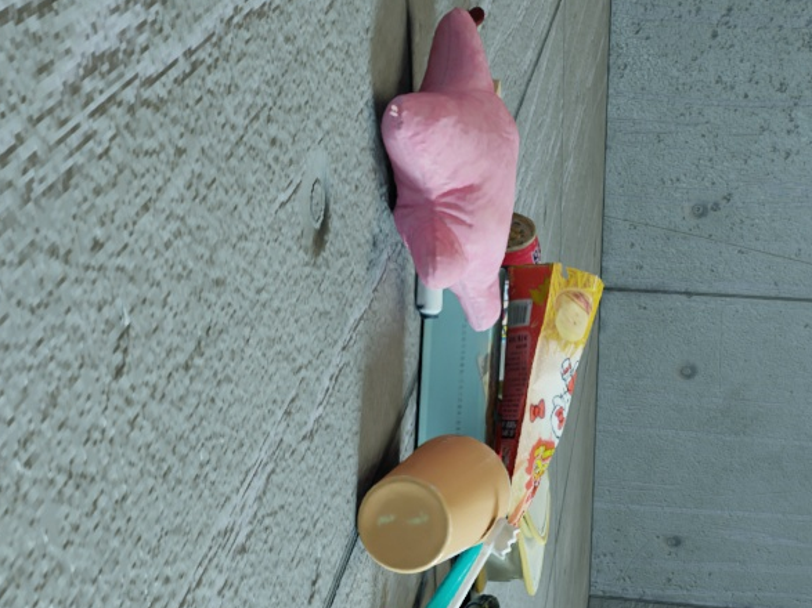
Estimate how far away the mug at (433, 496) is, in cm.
80.1
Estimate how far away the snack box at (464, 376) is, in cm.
94.0
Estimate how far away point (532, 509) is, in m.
1.142
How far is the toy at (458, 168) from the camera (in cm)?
78.8
